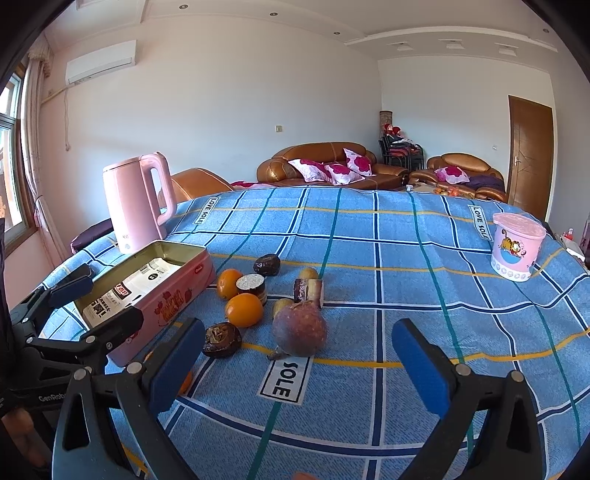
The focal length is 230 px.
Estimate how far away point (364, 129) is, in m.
3.514
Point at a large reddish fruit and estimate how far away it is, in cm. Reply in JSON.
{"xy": [299, 331], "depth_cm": 17.2}
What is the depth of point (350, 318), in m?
0.228
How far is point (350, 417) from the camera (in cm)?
13.3
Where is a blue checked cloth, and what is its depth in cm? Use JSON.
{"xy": [394, 255], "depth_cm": 32.5}
